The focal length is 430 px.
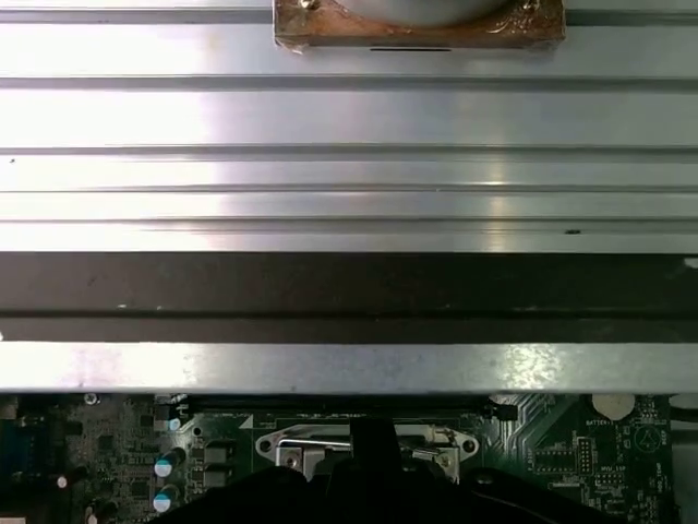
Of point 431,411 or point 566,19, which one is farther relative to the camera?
point 566,19

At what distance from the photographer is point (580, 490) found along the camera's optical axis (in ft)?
0.653

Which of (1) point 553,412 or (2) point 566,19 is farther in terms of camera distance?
(2) point 566,19

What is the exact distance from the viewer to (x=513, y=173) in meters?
0.242

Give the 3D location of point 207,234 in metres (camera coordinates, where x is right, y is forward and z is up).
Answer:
(-0.077, 0.240, 0.018)

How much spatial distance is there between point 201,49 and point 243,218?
97mm

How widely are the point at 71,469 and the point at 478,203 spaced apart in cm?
24.1

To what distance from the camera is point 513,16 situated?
232mm

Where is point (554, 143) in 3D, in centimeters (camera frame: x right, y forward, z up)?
(11.6, 24.0, 6.9)

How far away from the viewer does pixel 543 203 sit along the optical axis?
24.3 cm

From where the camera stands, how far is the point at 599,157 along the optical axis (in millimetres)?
242

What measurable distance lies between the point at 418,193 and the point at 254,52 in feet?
0.393

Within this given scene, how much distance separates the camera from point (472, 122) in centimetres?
24.0

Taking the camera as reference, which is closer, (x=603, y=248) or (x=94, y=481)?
(x=94, y=481)

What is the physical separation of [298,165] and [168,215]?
0.077 metres

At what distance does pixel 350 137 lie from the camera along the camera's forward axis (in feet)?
0.784

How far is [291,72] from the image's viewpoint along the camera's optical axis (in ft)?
0.781

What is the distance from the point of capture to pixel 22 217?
9.21 inches

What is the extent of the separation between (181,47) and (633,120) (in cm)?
25.6

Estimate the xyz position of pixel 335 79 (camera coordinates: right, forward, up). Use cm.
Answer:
(-0.6, 23.9, 10.4)

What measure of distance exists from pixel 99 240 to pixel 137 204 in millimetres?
29
